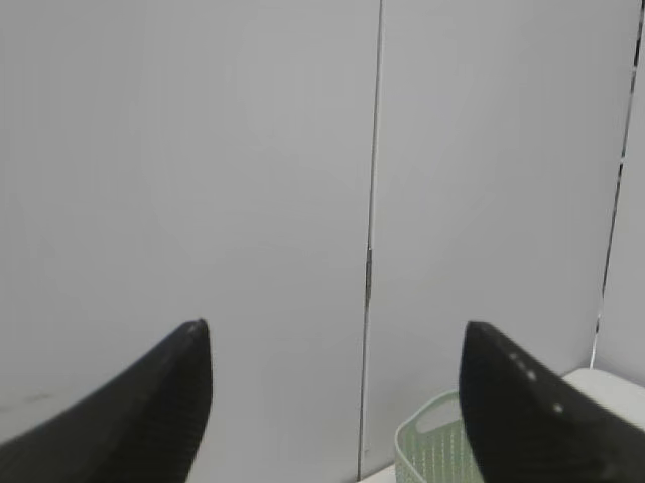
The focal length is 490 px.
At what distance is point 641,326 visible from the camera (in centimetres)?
59.7

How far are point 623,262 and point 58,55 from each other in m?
0.625

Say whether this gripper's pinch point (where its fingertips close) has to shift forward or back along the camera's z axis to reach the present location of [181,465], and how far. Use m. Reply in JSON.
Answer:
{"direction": "back", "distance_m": 0.018}

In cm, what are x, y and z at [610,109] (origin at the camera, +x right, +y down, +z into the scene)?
(32.1, -12.8, 55.9)

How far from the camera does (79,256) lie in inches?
10.78

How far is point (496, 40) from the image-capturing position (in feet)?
1.412

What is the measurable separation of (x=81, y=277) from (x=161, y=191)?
0.064m

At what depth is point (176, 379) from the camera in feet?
0.317

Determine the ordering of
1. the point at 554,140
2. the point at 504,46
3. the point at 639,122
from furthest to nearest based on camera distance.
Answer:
the point at 639,122 > the point at 554,140 > the point at 504,46

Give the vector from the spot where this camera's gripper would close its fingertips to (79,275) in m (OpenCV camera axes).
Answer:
(-0.137, -0.007, 0.156)

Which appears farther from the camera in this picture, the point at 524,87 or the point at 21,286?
the point at 524,87

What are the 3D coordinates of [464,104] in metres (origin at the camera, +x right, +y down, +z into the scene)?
(0.120, -0.102, 0.423)

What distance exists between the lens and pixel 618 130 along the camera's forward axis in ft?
1.892

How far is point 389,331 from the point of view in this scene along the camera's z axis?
42.7 cm

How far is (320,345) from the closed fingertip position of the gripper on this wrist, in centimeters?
27.3

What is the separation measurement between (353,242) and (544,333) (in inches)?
12.65

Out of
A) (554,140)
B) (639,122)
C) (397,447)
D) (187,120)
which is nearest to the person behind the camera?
(187,120)

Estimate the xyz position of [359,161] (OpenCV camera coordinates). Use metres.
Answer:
(0.028, -0.047, 0.371)

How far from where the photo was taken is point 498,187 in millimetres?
471

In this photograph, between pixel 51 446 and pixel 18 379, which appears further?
pixel 18 379

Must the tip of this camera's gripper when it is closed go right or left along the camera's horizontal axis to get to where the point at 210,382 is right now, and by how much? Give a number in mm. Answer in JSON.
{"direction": "left", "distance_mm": 30}

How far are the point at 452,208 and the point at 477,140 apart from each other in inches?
2.55

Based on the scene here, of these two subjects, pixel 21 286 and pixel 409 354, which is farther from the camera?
pixel 409 354

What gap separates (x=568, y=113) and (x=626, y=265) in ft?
0.718

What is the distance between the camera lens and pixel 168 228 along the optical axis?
11.77 inches

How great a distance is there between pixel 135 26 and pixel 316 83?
0.119 m

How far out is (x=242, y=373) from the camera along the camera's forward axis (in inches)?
13.76
